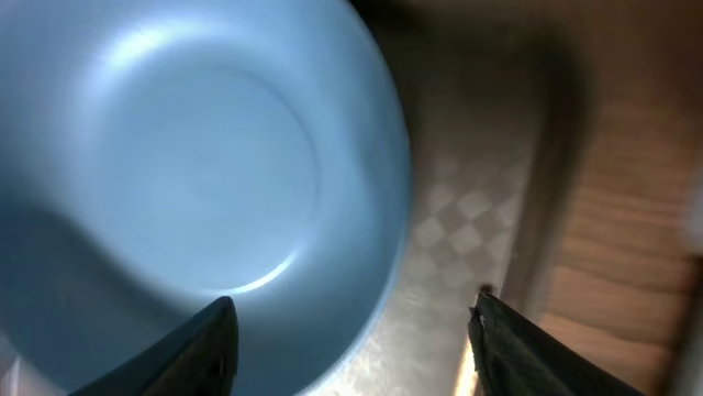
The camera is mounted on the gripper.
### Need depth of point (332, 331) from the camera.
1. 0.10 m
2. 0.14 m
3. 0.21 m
2.

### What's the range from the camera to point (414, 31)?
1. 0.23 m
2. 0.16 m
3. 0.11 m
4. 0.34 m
2.

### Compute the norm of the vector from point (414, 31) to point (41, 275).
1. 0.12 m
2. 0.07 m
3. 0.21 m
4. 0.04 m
3.

